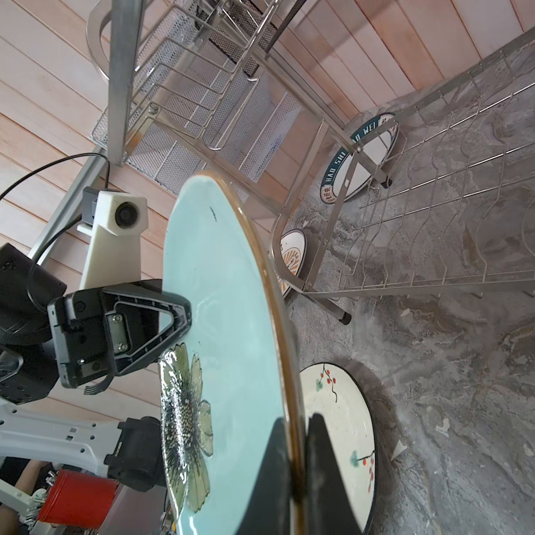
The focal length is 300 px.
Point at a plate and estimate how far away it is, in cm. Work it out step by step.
Location: (334, 398)
Opposite edges: (313, 364), (375, 489)
Size in pixels = √((375 - 313)² + (489 - 364)²) = 140 px
True size ≈ 15.7 cm
Distance = focal length · true size / size in pixels = 300 · 15.7 / 140 = 33.6 cm
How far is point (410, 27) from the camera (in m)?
0.503
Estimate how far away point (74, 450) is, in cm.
43.4
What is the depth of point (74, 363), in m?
0.211
